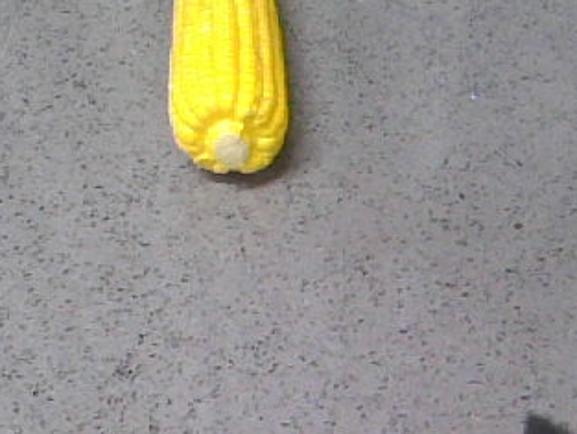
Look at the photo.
Operator: depth from camera for pixel 528,196
Answer in millimetres.
Robot: ~386 millimeters
Operator: Can you tell how far pixel 507,235 is from the camera? Answer in millimetres.
Robot: ~372 millimeters
Operator: More than 300 millimeters between the camera and pixel 251,48?
Robot: yes
Operator: Find the depth of the corn near 227,39. Answer in millimetres.
Robot: ~384 millimeters
Operator: Guess how far pixel 469,211 is from the lens. Answer in millimetres.
Robot: ~380 millimeters
